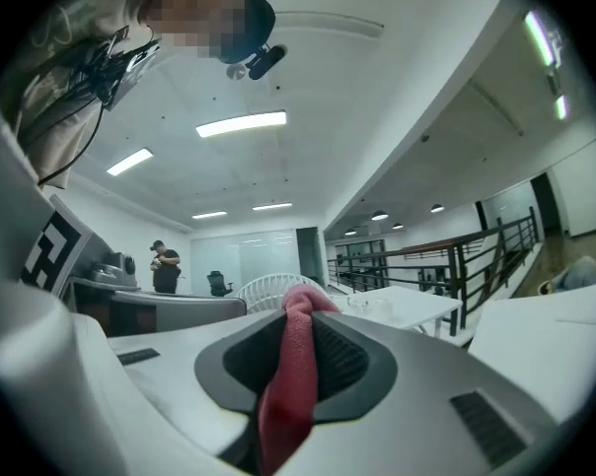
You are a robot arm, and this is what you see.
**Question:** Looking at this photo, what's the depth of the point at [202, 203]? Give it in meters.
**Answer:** 5.153

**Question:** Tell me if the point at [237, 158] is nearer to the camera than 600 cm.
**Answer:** Yes

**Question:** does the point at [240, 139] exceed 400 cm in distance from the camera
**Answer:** No

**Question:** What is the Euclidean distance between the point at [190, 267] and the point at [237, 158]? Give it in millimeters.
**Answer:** 4578

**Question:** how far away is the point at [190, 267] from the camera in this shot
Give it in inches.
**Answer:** 200.9

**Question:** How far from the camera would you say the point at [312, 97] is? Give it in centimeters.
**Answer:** 192.3

